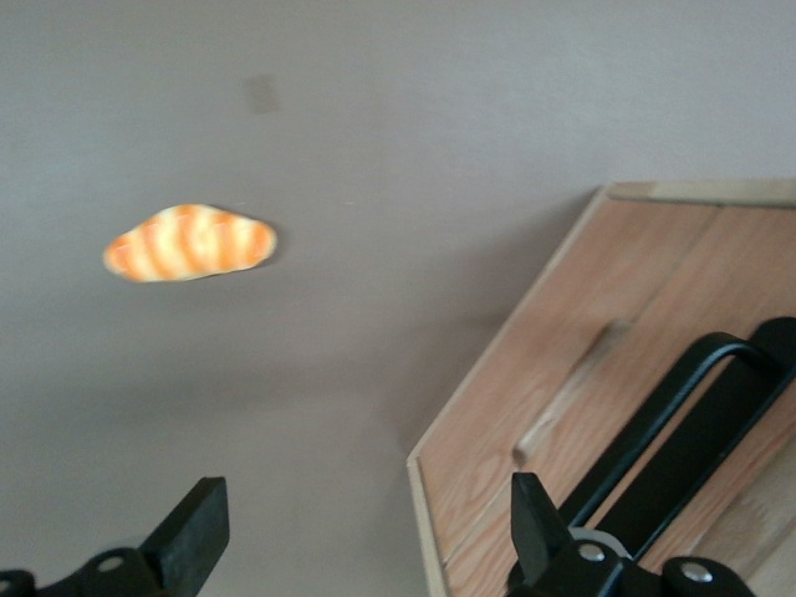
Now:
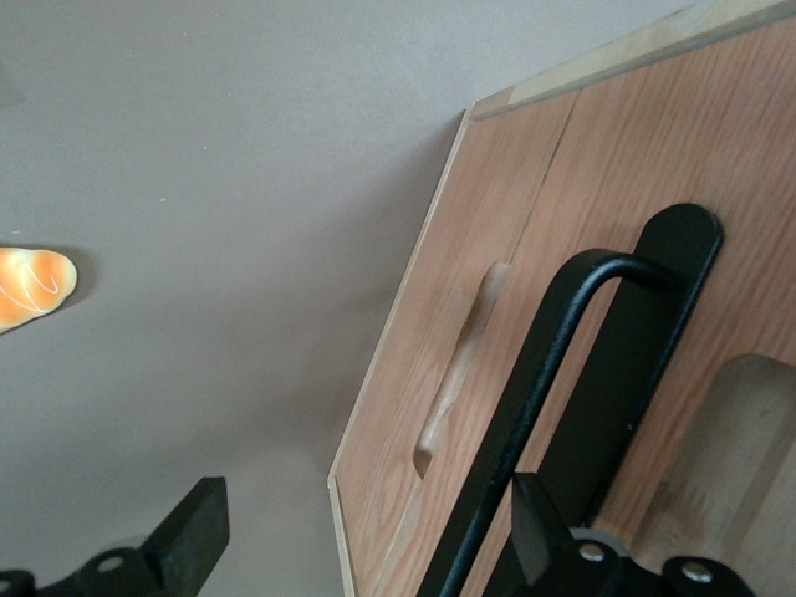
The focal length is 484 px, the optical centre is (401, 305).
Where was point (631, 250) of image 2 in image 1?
[746, 338]
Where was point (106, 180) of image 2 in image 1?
[313, 180]
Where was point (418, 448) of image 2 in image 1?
[516, 447]
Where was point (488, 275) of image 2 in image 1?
[607, 327]
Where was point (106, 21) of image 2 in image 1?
[351, 65]
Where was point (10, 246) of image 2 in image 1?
[232, 214]
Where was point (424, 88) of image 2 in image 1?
[574, 162]
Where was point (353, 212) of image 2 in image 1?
[491, 246]
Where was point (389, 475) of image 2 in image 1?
[483, 463]
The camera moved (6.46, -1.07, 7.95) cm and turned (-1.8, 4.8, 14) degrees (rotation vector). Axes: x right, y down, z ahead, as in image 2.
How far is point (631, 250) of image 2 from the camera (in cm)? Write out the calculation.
In image 1: (746, 338)
Lens distortion: small
Corrected for the turn = (746, 338) rotated by (1.8, -4.8, -14) degrees = (685, 246)
Shift in x = 685 - 631 = 54 px
Pixels from centre = 685 - 401 = 284 px
Depth = (focal length * move right - pixels from centre * move ahead) / shift = (484 * 6.46 - 284 * 7.95) / 54 = (3126.64 - 2257.8) / 54 = 868.84 / 54 = 16.1 cm
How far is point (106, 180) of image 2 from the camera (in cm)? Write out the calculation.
In image 1: (313, 180)
Lens distortion: small
Corrected for the turn = (313, 180) rotated by (1.8, -4.8, -14) degrees = (239, 192)
Shift in x = 239 - 106 = 133 px
Pixels from centre = 239 - 401 = -162 px
Depth = (focal length * move right - pixels from centre * move ahead) / shift = (484 * 6.46 - (-162) * 7.95) / 133 = (3126.64 - (-1287.9)) / 133 = 4414.54 / 133 = 33.2 cm
